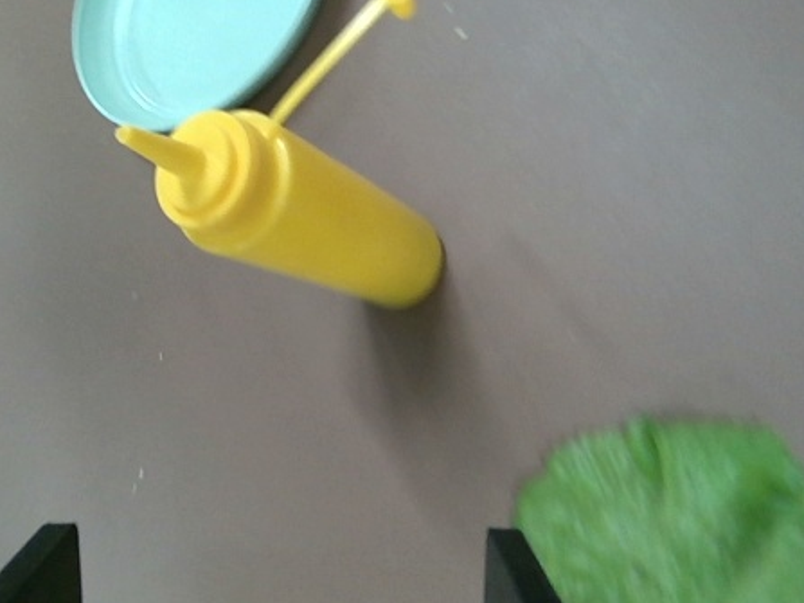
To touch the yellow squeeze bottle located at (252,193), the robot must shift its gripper one centimetre to the left, eight centimetres up and five centimetres forward.
